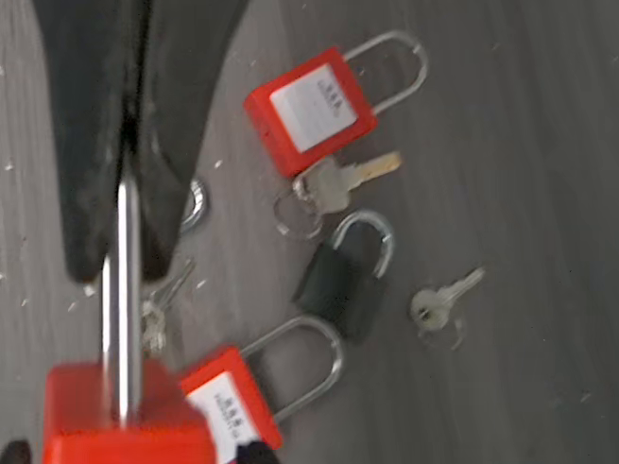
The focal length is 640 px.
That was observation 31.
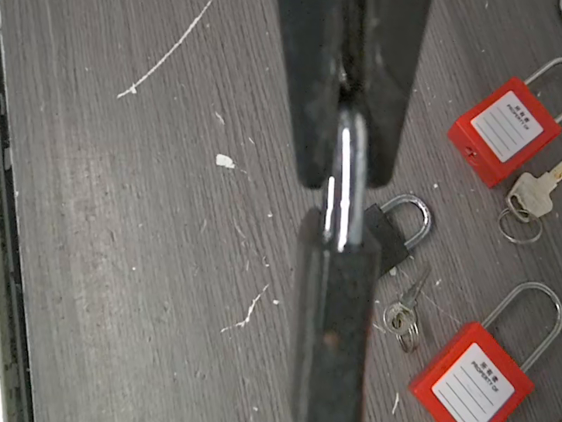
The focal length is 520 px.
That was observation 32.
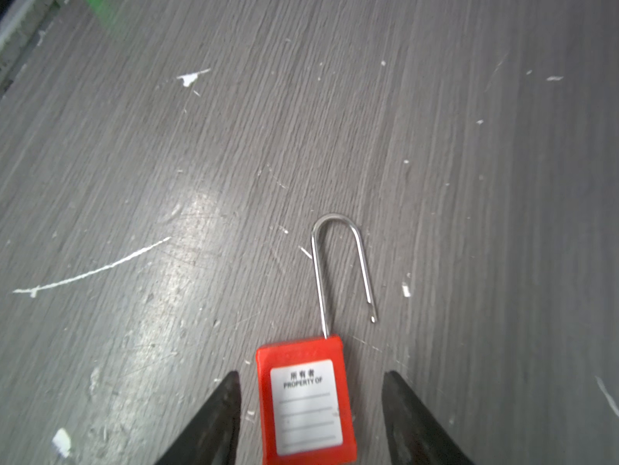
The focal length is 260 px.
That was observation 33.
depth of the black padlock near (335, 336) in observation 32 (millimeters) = 75
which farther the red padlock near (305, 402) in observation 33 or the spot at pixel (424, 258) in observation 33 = spot at pixel (424, 258) in observation 33
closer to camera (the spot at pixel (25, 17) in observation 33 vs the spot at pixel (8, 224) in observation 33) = spot at pixel (8, 224) in observation 33
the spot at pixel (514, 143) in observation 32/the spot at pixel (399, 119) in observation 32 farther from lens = spot at pixel (514, 143) in observation 32
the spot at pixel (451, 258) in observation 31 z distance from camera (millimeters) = 324
